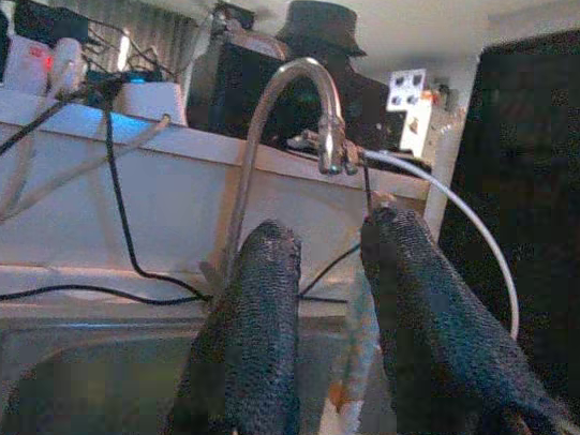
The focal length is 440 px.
| the spot at 294,150 distance to camera (inches) | 24.3 |
| the spot at 449,162 farther than the spot at 462,310 by (inches) | 22.4 |
| camera-to-spot at 321,73 distance (inches) | 16.7 |
